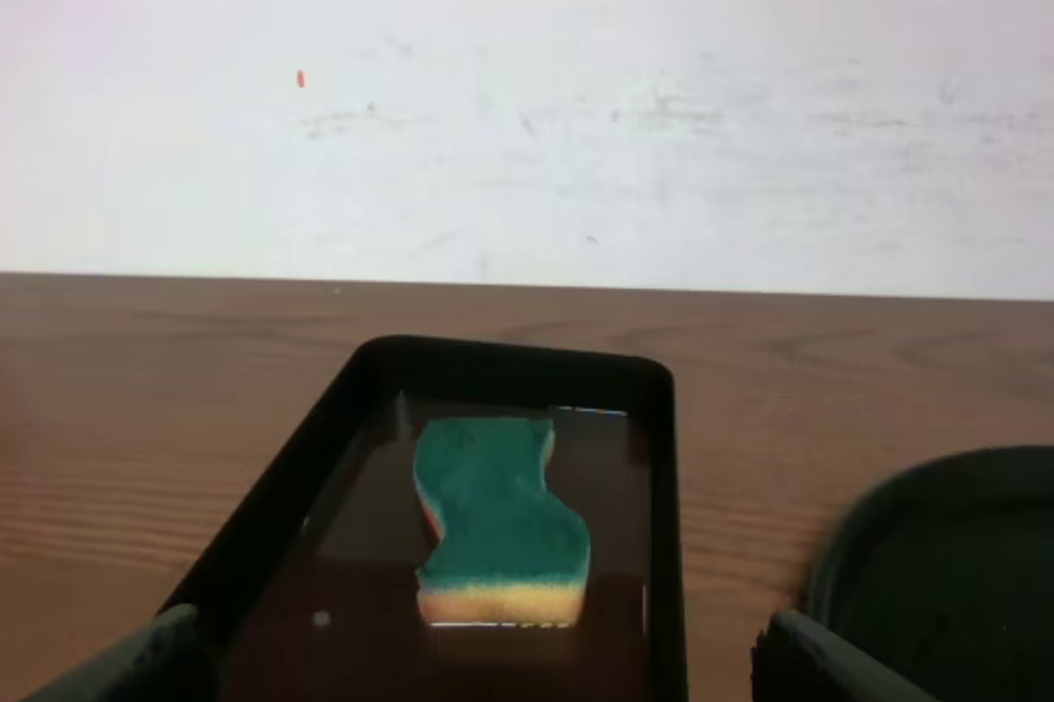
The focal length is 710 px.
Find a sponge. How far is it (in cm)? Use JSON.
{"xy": [504, 576], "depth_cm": 28.6}
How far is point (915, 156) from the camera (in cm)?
52.8
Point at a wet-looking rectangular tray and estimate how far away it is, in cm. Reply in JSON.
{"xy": [381, 698], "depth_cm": 27.1}
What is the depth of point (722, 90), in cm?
51.4
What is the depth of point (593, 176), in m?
0.554
